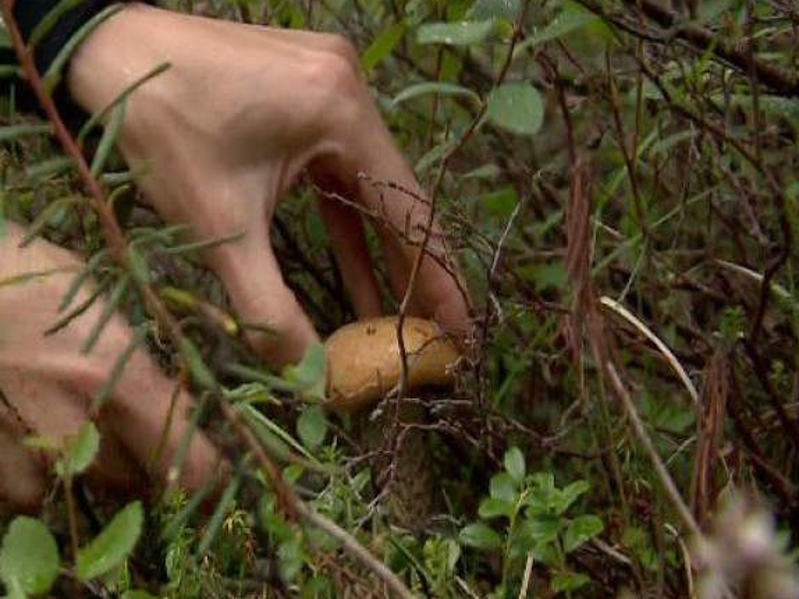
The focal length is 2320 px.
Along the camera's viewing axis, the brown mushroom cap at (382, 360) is 0.822 metres out.
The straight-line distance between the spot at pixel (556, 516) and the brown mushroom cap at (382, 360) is 0.098 metres.
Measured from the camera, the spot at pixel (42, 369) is 0.775 metres away.
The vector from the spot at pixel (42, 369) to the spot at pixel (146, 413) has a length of 0.038 metres.
